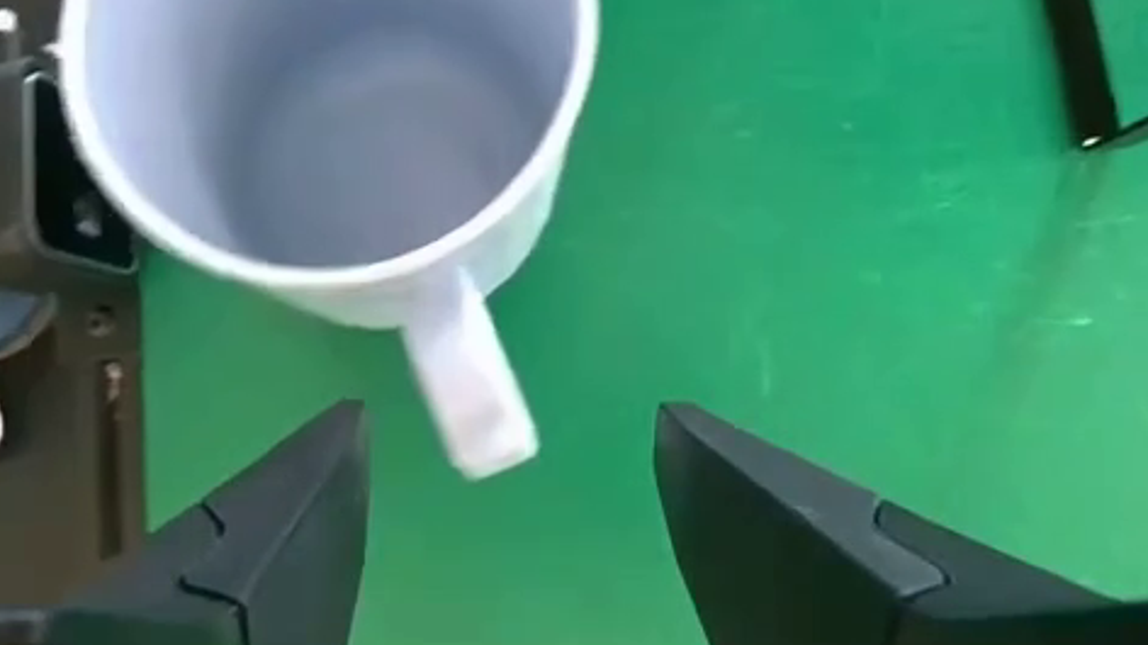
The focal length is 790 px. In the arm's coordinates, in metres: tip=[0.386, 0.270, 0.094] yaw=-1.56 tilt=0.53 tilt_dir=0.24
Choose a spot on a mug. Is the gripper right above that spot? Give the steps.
Mug: pixel (329, 23)
Where the gripper would land: (551, 434)
Offset right in the image ≈ -0.048 m
Offset up in the image ≈ 0.092 m
Image right, in the arm's axes = (cos(yaw), sin(yaw)) = (cos(-1.56), sin(-1.56)) = (0.011, -1.000)
Image up, in the arm's axes = (-sin(yaw), cos(yaw)) = (1.000, 0.011)
Move = offset right × image right + offset up × image up = -0.048 × (0.011, -1.000) + 0.092 × (1.000, 0.011) = (0.091, 0.049) m
Goal = tip + move = (0.386, 0.270) + (0.091, 0.049) = (0.477, 0.319) m
Length of the move = √(0.091² + 0.049²) = 0.103 m
Lined up (within 0.02 m)? 0.103 ≥ 0.02, so no
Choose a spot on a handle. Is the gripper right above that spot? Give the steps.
Handle: pixel (458, 315)
Where the gripper would land: (551, 434)
Offset right in the image ≈ -0.013 m
Offset up in the image ≈ 0.019 m
Image right, in the arm's axes = (cos(yaw), sin(yaw)) = (cos(-1.56), sin(-1.56)) = (0.011, -1.000)
Image up, in the arm's axes = (-sin(yaw), cos(yaw)) = (1.000, 0.011)
Move = offset right × image right + offset up × image up = -0.013 × (0.011, -1.000) + 0.019 × (1.000, 0.011) = (0.019, 0.013) m
Goal = tip + move = (0.386, 0.270) + (0.019, 0.013) = (0.405, 0.283) m
Length of the move = √(0.019² + 0.013²) = 0.023 m
Lined up (within 0.02 m)? 0.023 ≥ 0.02, so no
